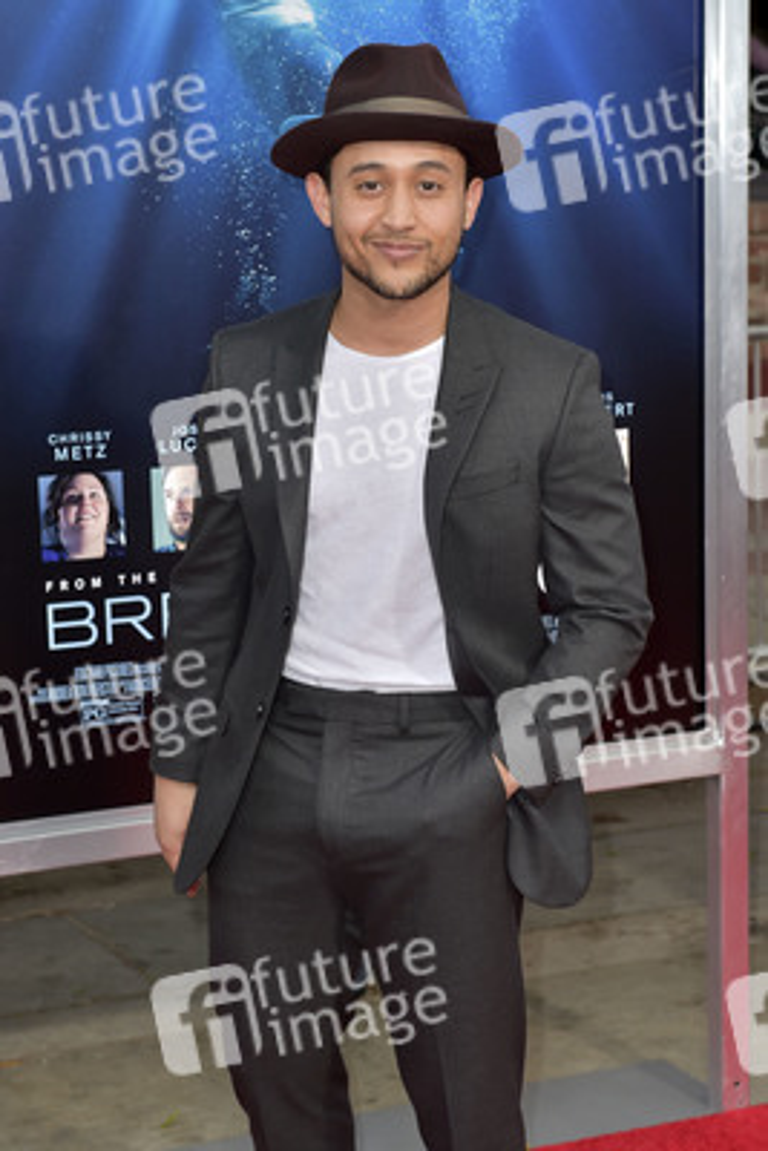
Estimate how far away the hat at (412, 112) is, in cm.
245.0
